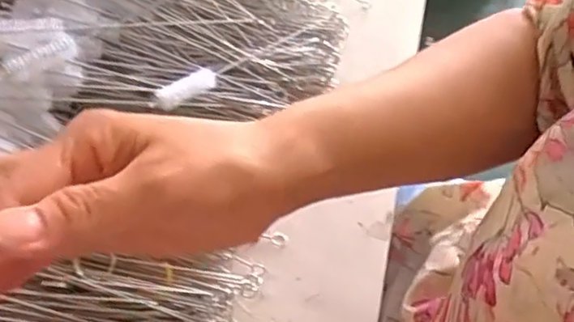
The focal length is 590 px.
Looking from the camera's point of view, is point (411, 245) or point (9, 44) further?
point (411, 245)

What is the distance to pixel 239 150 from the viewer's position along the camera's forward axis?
0.230m

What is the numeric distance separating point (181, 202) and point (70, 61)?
0.228m

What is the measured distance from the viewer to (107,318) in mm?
368

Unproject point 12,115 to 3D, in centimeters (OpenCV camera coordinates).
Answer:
(-17.8, -3.0, 38.3)

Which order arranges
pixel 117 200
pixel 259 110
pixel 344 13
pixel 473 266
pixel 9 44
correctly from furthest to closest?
pixel 344 13
pixel 259 110
pixel 9 44
pixel 473 266
pixel 117 200

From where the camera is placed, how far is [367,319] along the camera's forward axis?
0.396 m

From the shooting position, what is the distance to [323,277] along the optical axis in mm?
409

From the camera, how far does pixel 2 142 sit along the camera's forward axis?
1.227 feet

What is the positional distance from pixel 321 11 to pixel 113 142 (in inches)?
13.07

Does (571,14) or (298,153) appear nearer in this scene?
(298,153)

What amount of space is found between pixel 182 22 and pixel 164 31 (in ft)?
0.059

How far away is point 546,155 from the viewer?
0.248 meters

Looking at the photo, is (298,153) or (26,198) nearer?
(26,198)

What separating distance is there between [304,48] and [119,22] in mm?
148

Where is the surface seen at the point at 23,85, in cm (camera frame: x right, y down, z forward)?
(-16.9, -4.9, 37.9)

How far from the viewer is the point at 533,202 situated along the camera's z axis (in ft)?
0.809

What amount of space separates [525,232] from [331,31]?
0.305m

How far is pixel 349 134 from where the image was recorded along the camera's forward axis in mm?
269

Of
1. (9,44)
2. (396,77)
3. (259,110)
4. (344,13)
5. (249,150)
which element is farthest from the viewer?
(344,13)

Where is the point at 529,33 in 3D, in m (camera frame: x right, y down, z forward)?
(0.134, -0.070, 0.327)

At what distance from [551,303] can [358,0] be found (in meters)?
0.368

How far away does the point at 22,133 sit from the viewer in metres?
0.382
